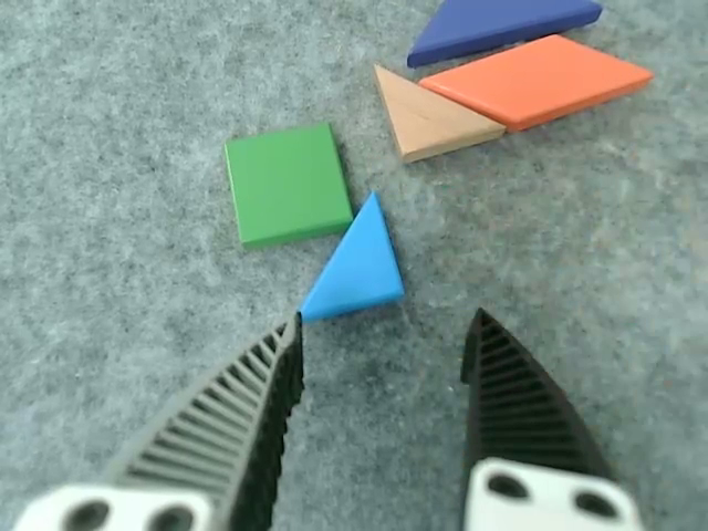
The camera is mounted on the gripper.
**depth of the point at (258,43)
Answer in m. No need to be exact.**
The depth is 0.16 m.

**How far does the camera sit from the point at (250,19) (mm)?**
It's 162 mm away.

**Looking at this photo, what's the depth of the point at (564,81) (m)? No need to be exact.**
Roughly 0.15 m.

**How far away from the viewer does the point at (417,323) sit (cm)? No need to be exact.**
The depth is 14 cm.

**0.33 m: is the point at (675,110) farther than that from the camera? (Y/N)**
N.

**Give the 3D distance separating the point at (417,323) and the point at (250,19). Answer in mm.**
It comes to 109 mm.

